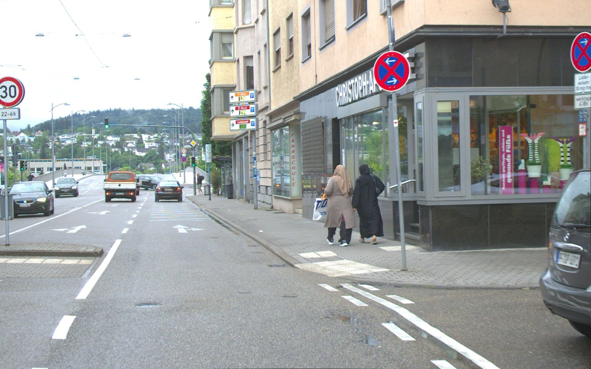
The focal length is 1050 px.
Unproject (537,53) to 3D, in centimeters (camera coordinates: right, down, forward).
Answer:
(421, -218, 1815)

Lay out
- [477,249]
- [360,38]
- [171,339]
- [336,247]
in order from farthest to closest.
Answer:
1. [360,38]
2. [336,247]
3. [477,249]
4. [171,339]

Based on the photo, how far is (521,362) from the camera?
8244mm

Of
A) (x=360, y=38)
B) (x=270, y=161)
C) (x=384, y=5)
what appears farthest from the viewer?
(x=270, y=161)

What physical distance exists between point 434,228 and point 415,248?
185 cm

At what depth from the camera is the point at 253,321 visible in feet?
34.4

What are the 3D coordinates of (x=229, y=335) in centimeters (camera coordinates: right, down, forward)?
(-59, 142, 976)

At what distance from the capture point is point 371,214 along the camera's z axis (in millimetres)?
20342

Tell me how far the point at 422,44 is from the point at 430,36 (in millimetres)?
1037

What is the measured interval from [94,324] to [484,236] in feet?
30.6

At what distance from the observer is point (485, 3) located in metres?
18.0

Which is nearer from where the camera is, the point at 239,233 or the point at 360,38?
the point at 360,38

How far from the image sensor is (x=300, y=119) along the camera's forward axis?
118 ft

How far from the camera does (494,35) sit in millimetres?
17914

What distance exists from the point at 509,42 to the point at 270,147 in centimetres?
2897

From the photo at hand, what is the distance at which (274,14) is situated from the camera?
4391 centimetres

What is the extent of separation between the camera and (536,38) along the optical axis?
1815cm

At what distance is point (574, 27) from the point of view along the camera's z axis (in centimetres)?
1821

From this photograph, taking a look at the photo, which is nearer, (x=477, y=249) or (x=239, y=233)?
(x=477, y=249)

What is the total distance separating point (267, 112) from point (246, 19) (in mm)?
9572

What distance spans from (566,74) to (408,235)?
4556mm

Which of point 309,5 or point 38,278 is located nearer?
point 38,278

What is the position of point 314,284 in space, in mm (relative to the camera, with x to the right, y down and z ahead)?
(285, 1410, 14467)
